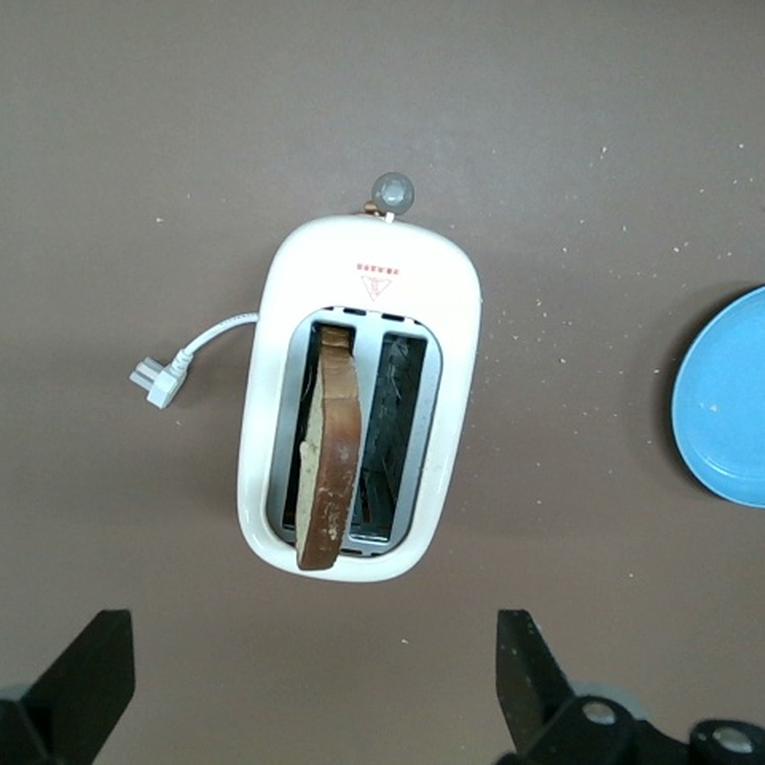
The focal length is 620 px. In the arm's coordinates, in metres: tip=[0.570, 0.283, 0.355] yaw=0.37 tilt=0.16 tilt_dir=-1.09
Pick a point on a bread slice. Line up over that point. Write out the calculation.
Bread slice: pixel (330, 447)
Spot straight below the gripper: (328, 457)
Error right in the image ≈ 0.002 m
Error up in the image ≈ 0.005 m
Image right, in the arm's axes = (cos(yaw), sin(yaw)) = (cos(0.37), sin(0.37)) = (0.932, 0.362)
Image up, in the arm's axes = (-sin(yaw), cos(yaw)) = (-0.362, 0.932)
Move = error right × image right + error up × image up = 0.002 × (0.932, 0.362) + 0.005 × (-0.362, 0.932) = (0.000, 0.005) m
New position = tip + move = (0.570, 0.283) + (0.000, 0.005) = (0.570, 0.288) m
Length of the move = √(0.000² + 0.005²) = 0.005 m
Lined up before the move (within 0.02 m)? 0.005 < 0.02, so yes
